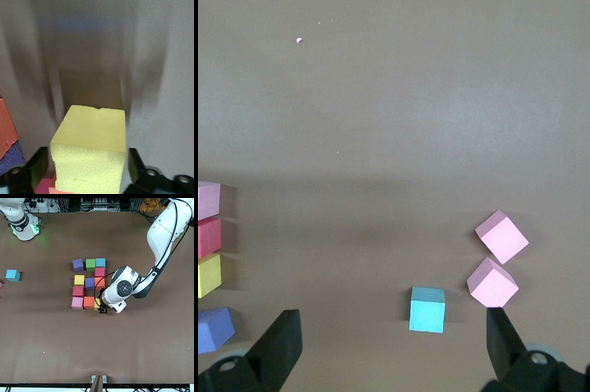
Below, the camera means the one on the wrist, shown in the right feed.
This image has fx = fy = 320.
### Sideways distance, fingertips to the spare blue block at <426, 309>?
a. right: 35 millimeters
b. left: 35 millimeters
a.

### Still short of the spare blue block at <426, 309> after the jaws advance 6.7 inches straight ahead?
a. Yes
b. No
a.

